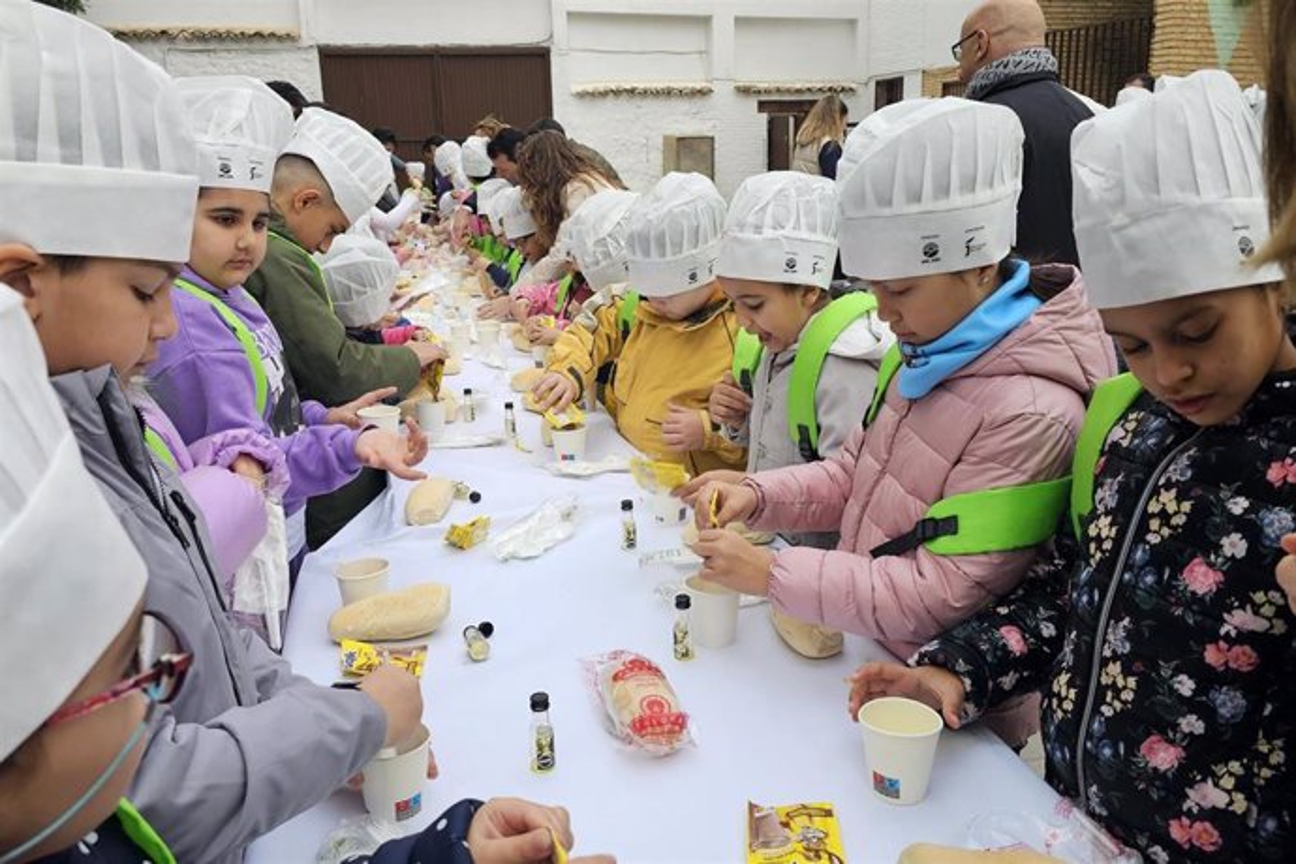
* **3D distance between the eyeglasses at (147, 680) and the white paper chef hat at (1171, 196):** 3.2 feet
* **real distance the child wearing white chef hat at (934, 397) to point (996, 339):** 0.3 feet
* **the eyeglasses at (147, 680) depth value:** 2.5 feet
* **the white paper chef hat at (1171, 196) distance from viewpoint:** 3.6 feet
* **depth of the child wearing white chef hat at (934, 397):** 4.6 feet
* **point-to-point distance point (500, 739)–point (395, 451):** 2.2 feet
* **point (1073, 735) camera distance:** 3.9 feet
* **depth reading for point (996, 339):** 4.4 feet
